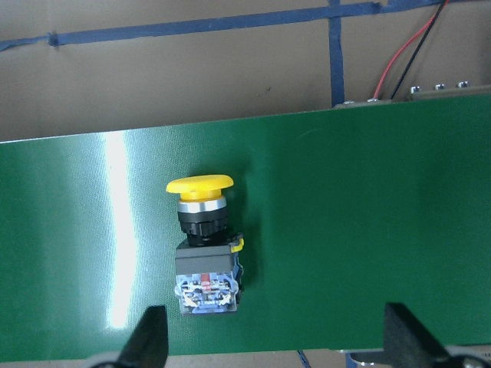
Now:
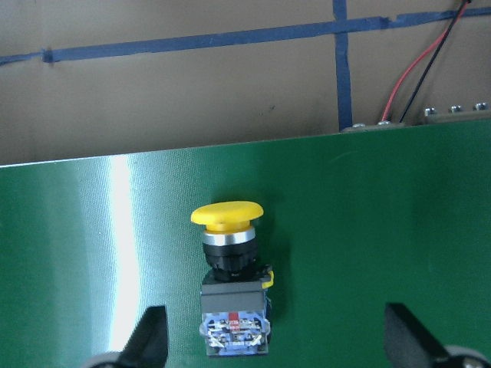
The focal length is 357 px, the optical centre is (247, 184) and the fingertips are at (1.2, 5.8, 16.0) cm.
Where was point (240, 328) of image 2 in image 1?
[211, 288]
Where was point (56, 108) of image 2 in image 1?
[61, 89]
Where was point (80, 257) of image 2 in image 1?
[66, 228]
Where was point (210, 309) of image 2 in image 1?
[184, 271]
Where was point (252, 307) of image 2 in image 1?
[221, 269]
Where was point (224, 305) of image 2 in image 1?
[196, 267]
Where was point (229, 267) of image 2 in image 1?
[200, 233]
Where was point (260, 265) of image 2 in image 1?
[232, 233]
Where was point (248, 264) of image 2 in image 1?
[218, 230]
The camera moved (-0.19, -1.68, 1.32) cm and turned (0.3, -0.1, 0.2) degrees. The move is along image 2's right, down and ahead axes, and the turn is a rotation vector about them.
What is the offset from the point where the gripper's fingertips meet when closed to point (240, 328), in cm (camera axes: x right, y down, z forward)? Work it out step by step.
Match in image 1: (211, 288)
Lens distortion: small
Corrected for the turn = (211, 288) rotated by (-0.3, 0.1, -0.2) degrees = (212, 290)
Shift in y = 290 - 328 = -38 px
Pixels from centre = 290 - 184 = 106 px
Depth = (focal length · move down - pixels from centre · move ahead) / shift = (357 · (-1.68) - 106 · 1.32) / (-38) = (-599.76 - 139.92) / (-38) = -739.68 / (-38) = 19.5 cm
Right of the camera = (x - centre x) · depth / focal length = (240 - 247) · 19.5 / 357 = -0.4 cm
Down from the camera = (y - centre y) · depth / focal length = (328 - 184) · 19.5 / 357 = 7.9 cm
Offset = (right, down, depth) - fingertips = (-0.4, 7.9, 19.5) - (1.2, 5.8, 16.0) = (-1.6, 2.1, 3.5) cm
If I closed now, would that point be between the fingertips? no
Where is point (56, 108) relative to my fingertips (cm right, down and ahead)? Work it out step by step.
Match in image 1: (61, 89)
Lens distortion: small
Corrected for the turn = (61, 89) rotated by (-0.3, 0.1, -0.2) degrees = (62, 92)
Shift in y = 92 - 108 = -16 px
Pixels from centre = 92 - 184 = -92 px
Depth = (focal length · move down - pixels from centre · move ahead) / shift = (357 · (-1.68) - (-92) · 1.32) / (-16) = (-599.76 - (-121.44)) / (-16) = -478.32 / (-16) = 29.9 cm
Right of the camera = (x - centre x) · depth / focal length = (56 - 247) · 29.9 / 357 = -16.0 cm
Down from the camera = (y - centre y) · depth / focal length = (108 - 184) · 29.9 / 357 = -6.4 cm
Offset = (right, down, depth) - fingertips = (-16.0, -6.4, 29.9) - (1.2, 5.8, 16.0) = (-17.2, -12.2, 13.9) cm
If I closed now, would that point be between the fingertips? no
